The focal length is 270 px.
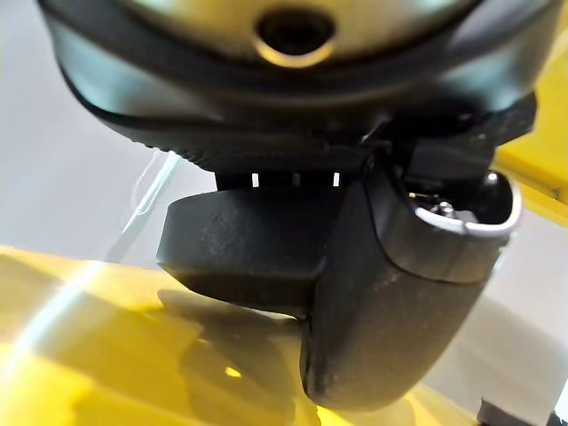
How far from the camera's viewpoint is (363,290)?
62mm

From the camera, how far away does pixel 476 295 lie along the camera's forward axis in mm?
61

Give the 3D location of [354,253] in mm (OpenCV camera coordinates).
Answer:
(14, 7, 64)

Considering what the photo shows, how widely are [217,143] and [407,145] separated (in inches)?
1.66

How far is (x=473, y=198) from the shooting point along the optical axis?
2.50 inches

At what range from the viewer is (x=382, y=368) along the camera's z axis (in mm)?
73

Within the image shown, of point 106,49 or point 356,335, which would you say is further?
point 356,335

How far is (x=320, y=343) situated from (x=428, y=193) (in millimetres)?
50

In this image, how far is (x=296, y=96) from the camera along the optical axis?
0.165ft

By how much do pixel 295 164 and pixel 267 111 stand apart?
0.074 ft

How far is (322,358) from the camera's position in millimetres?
78

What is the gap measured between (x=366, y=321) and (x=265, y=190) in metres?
0.049

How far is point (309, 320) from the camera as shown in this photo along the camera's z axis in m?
0.086

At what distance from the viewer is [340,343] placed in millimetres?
71

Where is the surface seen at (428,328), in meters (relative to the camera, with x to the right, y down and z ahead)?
(0.031, 0.025, 0.064)

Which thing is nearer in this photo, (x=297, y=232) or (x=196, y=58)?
(x=196, y=58)

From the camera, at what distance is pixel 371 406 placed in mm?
84

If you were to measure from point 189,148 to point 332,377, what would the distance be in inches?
2.89

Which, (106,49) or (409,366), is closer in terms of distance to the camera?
(106,49)

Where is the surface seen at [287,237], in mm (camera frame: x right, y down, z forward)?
(-3, 4, 81)
